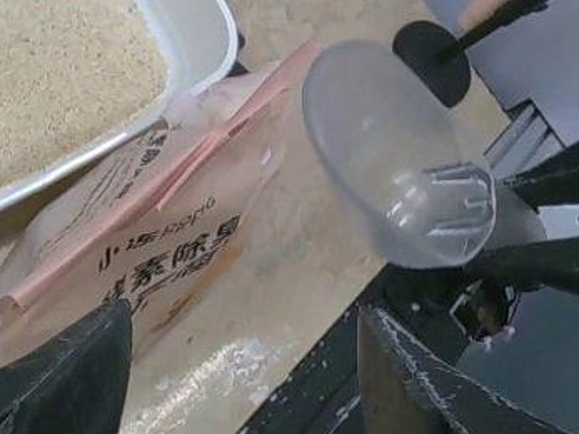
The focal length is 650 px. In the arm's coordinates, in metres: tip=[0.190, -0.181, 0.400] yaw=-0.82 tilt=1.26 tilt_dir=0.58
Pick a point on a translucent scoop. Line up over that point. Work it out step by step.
Translucent scoop: at (411, 181)
Where the gripper would land: (17, 412)
Offset right in the image ≈ 0.079 m
Offset up in the image ≈ 0.060 m
Image right, in the arm's axes = (cos(yaw), sin(yaw)) = (cos(-0.82), sin(-0.82)) = (0.682, -0.731)
Image up, in the arm's axes = (-sin(yaw), cos(yaw)) = (0.731, 0.682)
Move = offset right × image right + offset up × image up = 0.079 × (0.682, -0.731) + 0.060 × (0.731, 0.682) = (0.098, -0.017) m
New position = tip + move = (0.190, -0.181) + (0.098, -0.017) = (0.288, -0.198) m
Length of the move = √(0.098² + (-0.017)²) = 0.099 m
Lined up to begin with (within 0.02 m)? 0.099 ≥ 0.02, so no
